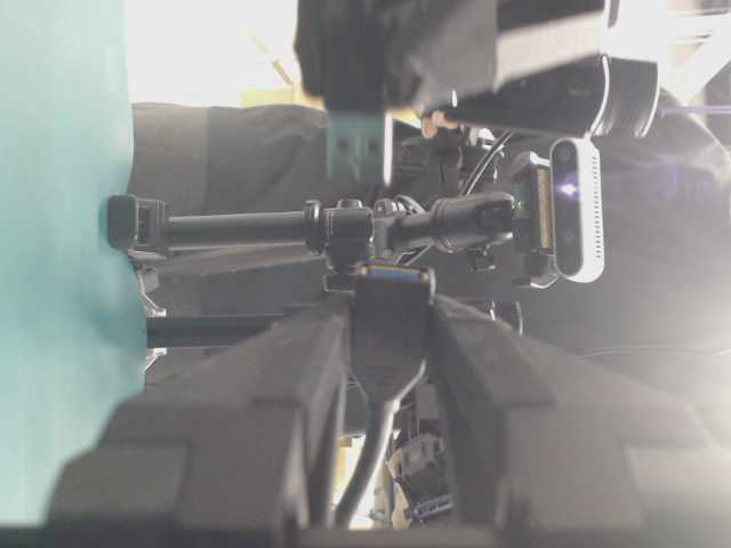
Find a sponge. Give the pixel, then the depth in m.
I don't see the sponge anywhere in the frame.
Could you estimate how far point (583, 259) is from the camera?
Roughly 0.443 m from the viewpoint.
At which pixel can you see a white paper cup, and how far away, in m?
I can't find the white paper cup in this picture.
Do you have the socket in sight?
yes
